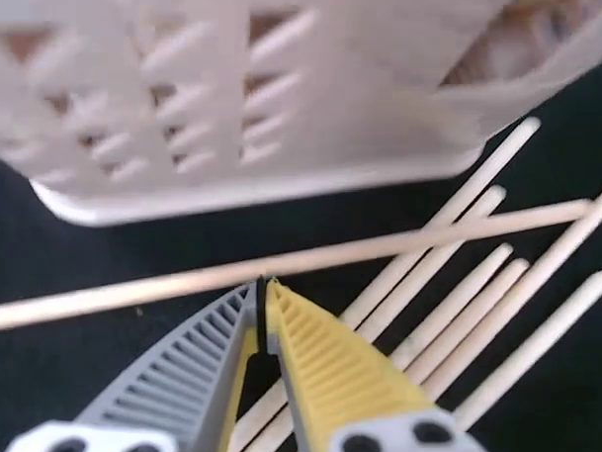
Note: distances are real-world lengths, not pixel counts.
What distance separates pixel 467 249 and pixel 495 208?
0.060 ft

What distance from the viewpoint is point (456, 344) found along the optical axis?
0.14 m

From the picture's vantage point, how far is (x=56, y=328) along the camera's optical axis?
0.12 meters

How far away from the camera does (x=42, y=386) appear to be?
0.391 feet

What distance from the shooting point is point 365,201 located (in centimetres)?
14.6

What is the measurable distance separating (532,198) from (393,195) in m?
0.05

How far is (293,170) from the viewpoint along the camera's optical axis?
13.4cm

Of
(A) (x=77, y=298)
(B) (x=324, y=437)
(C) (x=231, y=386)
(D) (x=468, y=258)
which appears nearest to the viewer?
(B) (x=324, y=437)

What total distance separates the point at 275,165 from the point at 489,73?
0.191ft

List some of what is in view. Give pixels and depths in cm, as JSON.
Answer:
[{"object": "basket", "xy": [279, 187], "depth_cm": 14.0}]

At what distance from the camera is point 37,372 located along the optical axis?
0.12 metres

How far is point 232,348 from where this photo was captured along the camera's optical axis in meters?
0.10

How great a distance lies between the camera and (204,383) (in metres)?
0.09

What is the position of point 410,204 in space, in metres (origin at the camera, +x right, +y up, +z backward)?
(0.036, 0.007, -0.149)

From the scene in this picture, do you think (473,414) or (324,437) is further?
(473,414)

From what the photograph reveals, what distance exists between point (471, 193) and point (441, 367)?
56 mm

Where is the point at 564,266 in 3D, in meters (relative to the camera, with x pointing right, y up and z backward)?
(0.088, -0.013, -0.153)

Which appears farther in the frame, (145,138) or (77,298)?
(77,298)
